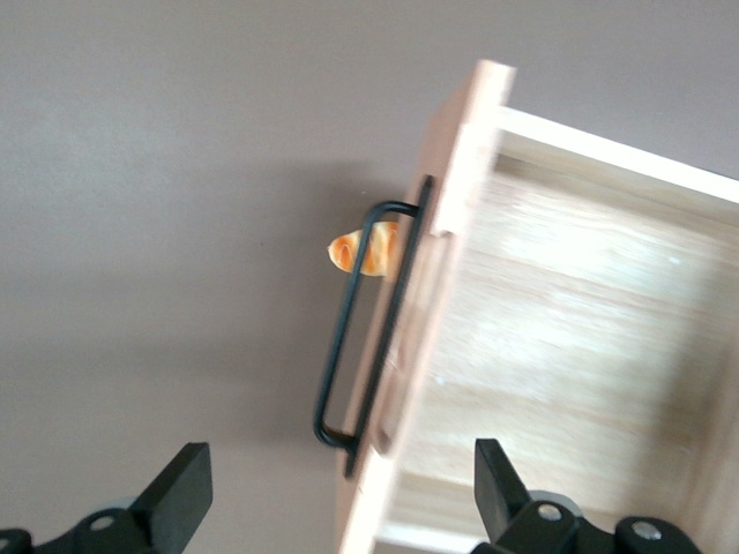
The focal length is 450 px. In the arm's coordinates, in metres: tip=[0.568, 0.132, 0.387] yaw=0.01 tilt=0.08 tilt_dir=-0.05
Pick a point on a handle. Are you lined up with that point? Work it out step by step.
Handle: pixel (348, 302)
Going straight down, the gripper lands at: (337, 324)
Error right in the image ≈ 0.007 m
Error up in the image ≈ 0.015 m
Image right, in the arm's axes = (cos(yaw), sin(yaw)) = (cos(0.01), sin(0.01)) = (1.000, 0.010)
Image up, in the arm's axes = (-sin(yaw), cos(yaw)) = (-0.010, 1.000)
Move = error right × image right + error up × image up = 0.007 × (1.000, 0.010) + 0.015 × (-0.010, 1.000) = (0.007, 0.015) m
Target = tip + move = (0.568, 0.132) + (0.007, 0.015) = (0.575, 0.147) m
Distance to move = √(0.007² + 0.015²) = 0.017 m
Lined up (within 0.02 m)? 0.017 < 0.02, so yes
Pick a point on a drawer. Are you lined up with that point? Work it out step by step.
Drawer: pixel (554, 347)
Going straight down, the gripper lands at: (337, 324)
Error right in the image ≈ 0.177 m
Error up in the image ≈ -0.037 m
Image right, in the arm's axes = (cos(yaw), sin(yaw)) = (cos(0.01), sin(0.01)) = (1.000, 0.010)
Image up, in the arm's axes = (-sin(yaw), cos(yaw)) = (-0.010, 1.000)
Move = error right × image right + error up × image up = 0.177 × (1.000, 0.010) + (-0.037) × (-0.010, 1.000) = (0.177, -0.035) m
Target = tip + move = (0.568, 0.132) + (0.177, -0.035) = (0.745, 0.097) m
Distance to move = √(0.177² + (-0.035)²) = 0.180 m
Lined up (within 0.02 m)? 0.180 ≥ 0.02, so no
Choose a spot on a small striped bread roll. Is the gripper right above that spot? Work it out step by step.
Small striped bread roll: pixel (379, 248)
Going straight down, the gripper lands at: (337, 324)
Error right in the image ≈ 0.048 m
Error up in the image ≈ 0.032 m
Image right, in the arm's axes = (cos(yaw), sin(yaw)) = (cos(0.01), sin(0.01)) = (1.000, 0.010)
Image up, in the arm's axes = (-sin(yaw), cos(yaw)) = (-0.010, 1.000)
Move = error right × image right + error up × image up = 0.048 × (1.000, 0.010) + 0.032 × (-0.010, 1.000) = (0.048, 0.032) m
Target = tip + move = (0.568, 0.132) + (0.048, 0.032) = (0.616, 0.164) m
Distance to move = √(0.048² + 0.032²) = 0.058 m
Lined up (within 0.02 m)? 0.058 ≥ 0.02, so no
